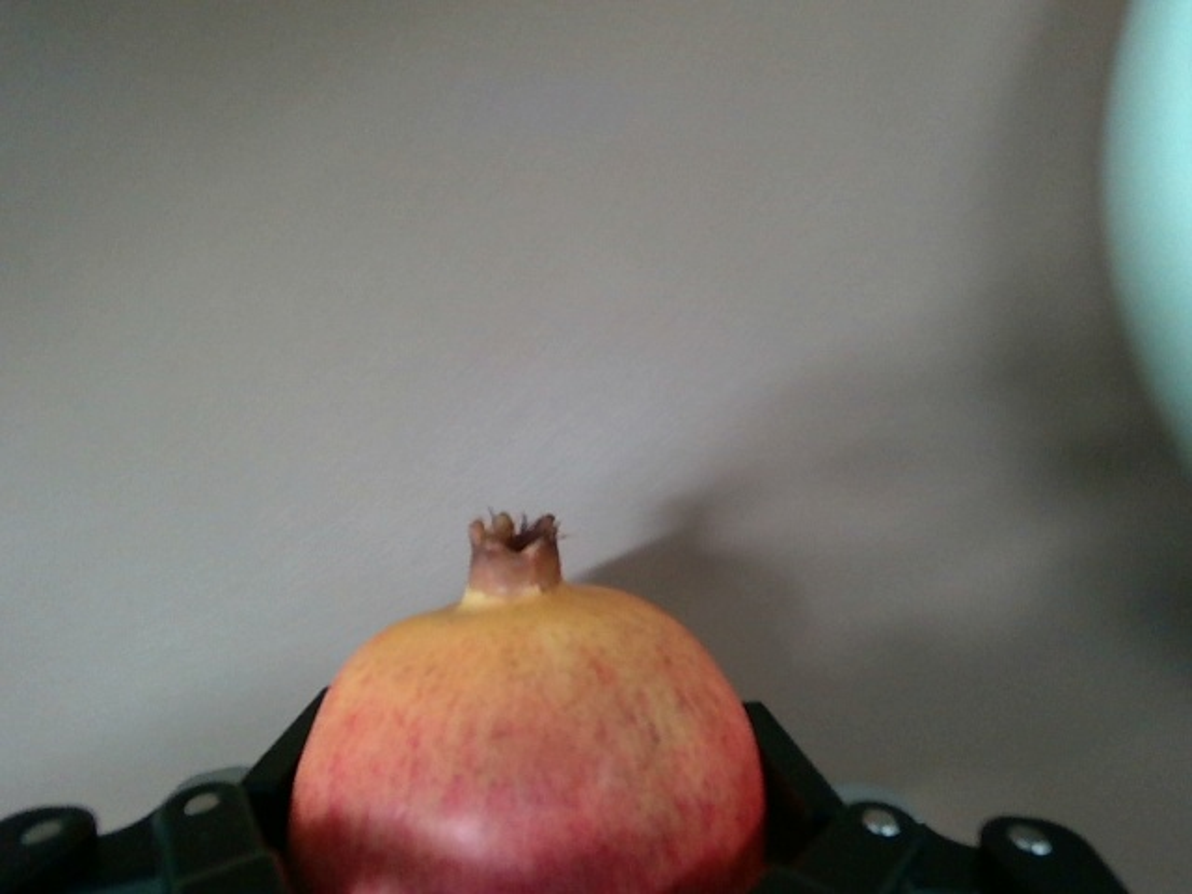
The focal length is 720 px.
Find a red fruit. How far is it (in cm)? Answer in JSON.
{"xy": [535, 736], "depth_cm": 9.9}
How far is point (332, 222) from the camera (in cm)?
20.7
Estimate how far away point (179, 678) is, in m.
0.223
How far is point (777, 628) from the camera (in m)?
0.175
